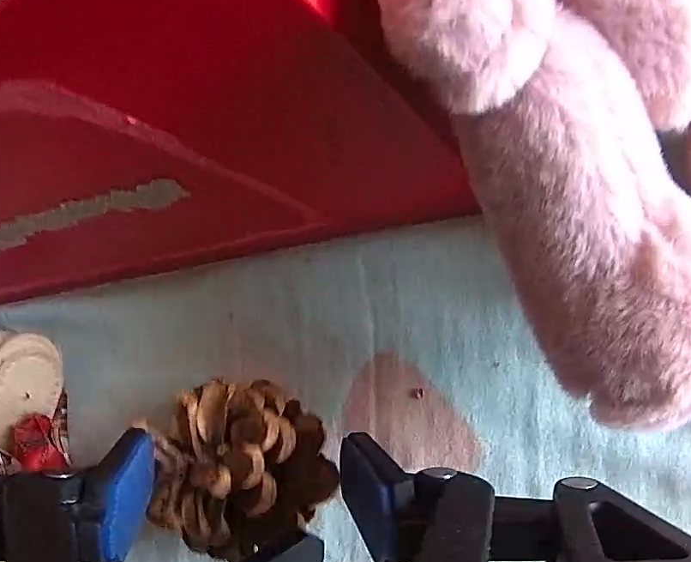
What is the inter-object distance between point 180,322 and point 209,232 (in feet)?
0.163

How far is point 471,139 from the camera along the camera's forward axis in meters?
0.103

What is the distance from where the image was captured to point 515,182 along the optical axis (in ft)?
0.326

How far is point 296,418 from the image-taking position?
0.506 feet

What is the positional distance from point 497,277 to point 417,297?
2.4 centimetres

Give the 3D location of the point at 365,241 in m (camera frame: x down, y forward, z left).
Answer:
(-0.012, 0.192, -0.006)

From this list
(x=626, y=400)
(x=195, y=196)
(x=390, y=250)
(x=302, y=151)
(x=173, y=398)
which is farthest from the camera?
(x=173, y=398)

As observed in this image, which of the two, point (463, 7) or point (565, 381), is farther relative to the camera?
point (565, 381)

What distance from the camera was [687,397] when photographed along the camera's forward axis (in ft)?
0.310

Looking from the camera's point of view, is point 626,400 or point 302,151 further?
point 302,151

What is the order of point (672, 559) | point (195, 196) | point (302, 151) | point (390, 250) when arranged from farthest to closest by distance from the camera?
point (390, 250) → point (195, 196) → point (302, 151) → point (672, 559)

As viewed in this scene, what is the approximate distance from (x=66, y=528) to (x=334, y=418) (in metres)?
0.117

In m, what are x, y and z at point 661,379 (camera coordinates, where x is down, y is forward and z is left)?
(0.016, 0.095, -0.052)

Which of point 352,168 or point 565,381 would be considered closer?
point 565,381

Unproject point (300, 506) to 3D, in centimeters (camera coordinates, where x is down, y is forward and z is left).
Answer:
(5.3, 14.4, 1.0)

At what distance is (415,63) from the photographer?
9.3 cm

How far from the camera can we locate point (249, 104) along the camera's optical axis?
0.397 ft

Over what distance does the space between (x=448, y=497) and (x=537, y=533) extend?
0.015 m

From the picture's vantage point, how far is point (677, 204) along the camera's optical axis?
96 millimetres

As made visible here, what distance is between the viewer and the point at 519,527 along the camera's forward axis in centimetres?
8.6

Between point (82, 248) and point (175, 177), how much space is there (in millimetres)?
69

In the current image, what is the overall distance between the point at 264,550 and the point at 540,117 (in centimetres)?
10.0

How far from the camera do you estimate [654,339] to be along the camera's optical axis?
3.74 inches
